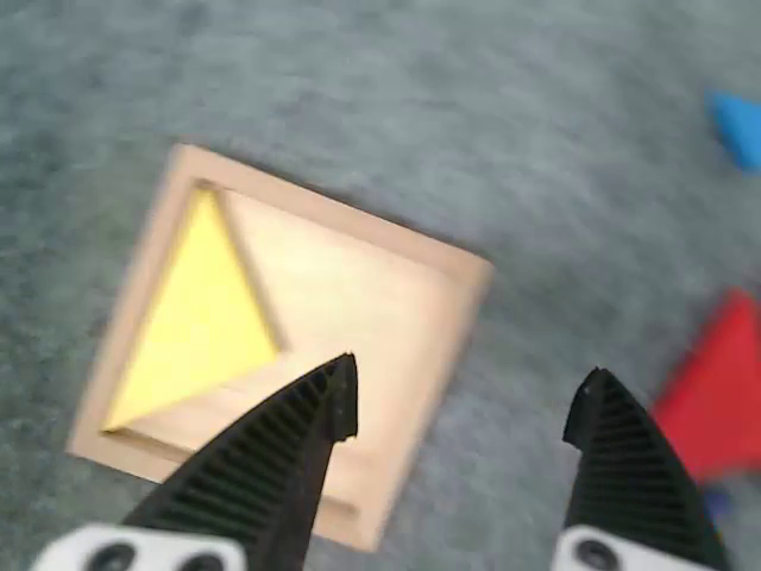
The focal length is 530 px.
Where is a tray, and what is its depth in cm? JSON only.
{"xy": [465, 275], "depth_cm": 20.3}
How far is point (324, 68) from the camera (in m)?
0.20
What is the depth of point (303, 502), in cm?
9.5
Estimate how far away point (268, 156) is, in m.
0.20
